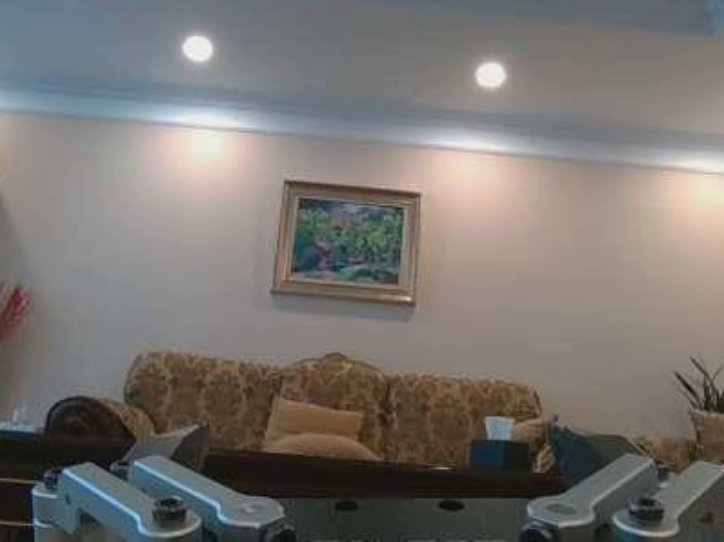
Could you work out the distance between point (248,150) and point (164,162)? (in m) 0.49
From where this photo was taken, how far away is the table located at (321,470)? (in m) 1.60
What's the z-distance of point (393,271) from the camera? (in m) 4.00
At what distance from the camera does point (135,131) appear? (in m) 4.12
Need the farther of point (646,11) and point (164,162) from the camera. point (164,162)
